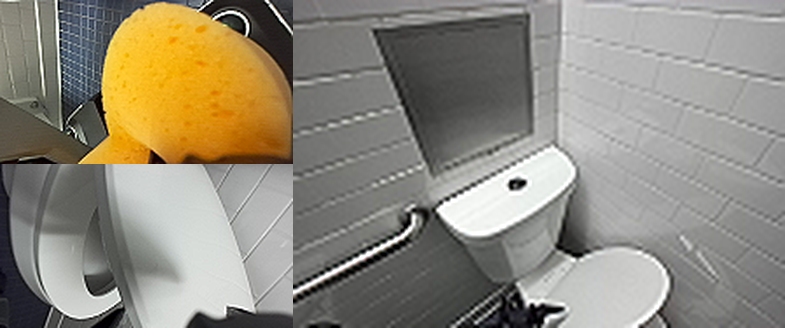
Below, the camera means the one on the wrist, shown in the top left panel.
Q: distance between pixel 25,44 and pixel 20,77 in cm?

18.6 cm

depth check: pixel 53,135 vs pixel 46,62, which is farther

pixel 46,62

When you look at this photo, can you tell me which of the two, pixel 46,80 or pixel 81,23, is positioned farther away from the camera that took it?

pixel 46,80

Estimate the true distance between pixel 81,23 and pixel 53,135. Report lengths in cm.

68.0 cm

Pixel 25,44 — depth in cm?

79.3 cm

